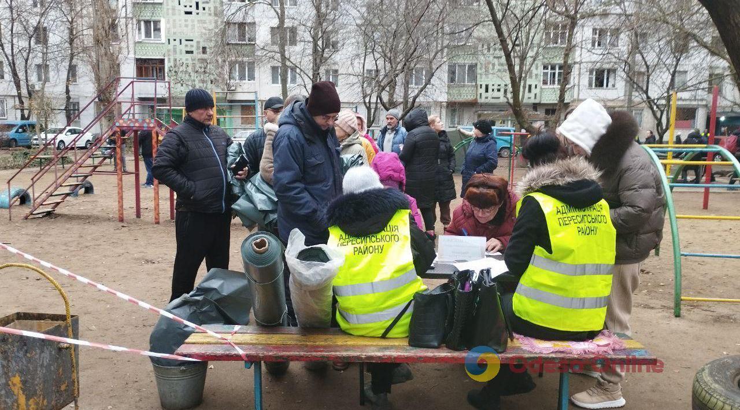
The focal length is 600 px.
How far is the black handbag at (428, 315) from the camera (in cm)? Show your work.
Opposite edges: (441, 284), (432, 348)
Actual span ≈ 32.4 cm
Span in the image = √((441 - 432)² + (348 - 284)²) = 65 px
Depth = focal length · actual span / span in the image = 600 · 32.4 / 65 = 299.1 cm
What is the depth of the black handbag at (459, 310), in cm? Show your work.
Opposite edges: (464, 270), (459, 350)
Actual span ≈ 39.3 cm
Span in the image = √((464 - 459)² + (350 - 270)²) = 80 px
Depth = focal length · actual span / span in the image = 600 · 39.3 / 80 = 294.8 cm
